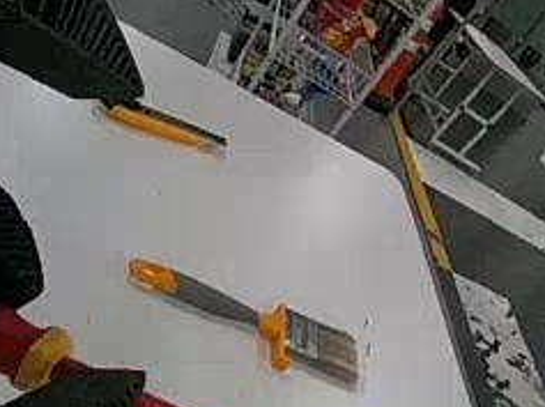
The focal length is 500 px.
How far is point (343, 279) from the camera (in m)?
0.586
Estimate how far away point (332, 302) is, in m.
0.543
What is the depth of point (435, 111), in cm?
413.8
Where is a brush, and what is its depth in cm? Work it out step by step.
Location: (304, 341)
Edge pixels: (129, 270), (358, 371)
Apparent size = sqrt((358 - 129)^2 + (371 - 270)^2) = 250 px
Actual size ≈ 22.4 cm
Depth = focal length * actual size / apparent size = 500 * 22.4 / 250 = 44.8 cm
